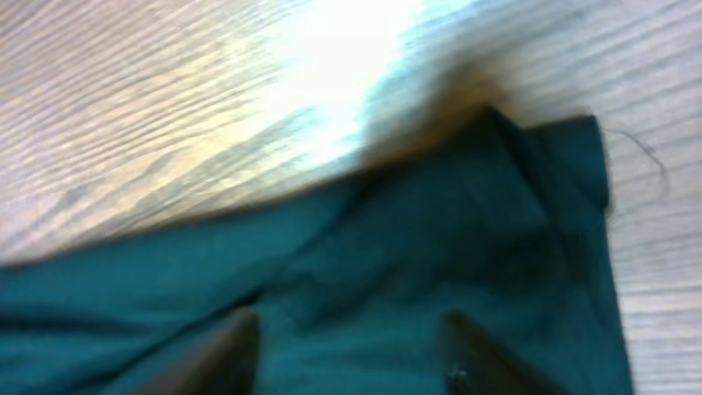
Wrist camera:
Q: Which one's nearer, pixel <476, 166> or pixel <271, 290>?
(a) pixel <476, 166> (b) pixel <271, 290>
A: (a) pixel <476, 166>
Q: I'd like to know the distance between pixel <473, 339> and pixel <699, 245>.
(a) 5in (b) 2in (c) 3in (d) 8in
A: (a) 5in
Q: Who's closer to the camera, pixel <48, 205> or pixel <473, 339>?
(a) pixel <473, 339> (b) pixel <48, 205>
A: (a) pixel <473, 339>
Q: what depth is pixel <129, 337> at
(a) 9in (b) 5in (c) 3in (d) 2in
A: (a) 9in
